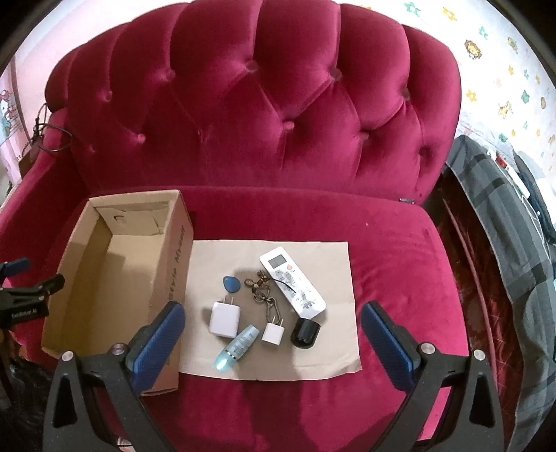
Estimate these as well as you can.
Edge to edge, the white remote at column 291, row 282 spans 4.7 cm.
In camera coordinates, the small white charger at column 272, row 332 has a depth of 29.7 cm.
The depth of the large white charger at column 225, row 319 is 30.4 cm.
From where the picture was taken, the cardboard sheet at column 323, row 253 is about 39.4 cm away.
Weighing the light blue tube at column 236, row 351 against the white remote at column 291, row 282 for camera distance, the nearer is the light blue tube.
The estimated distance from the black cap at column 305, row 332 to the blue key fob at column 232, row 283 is 14.8 cm.
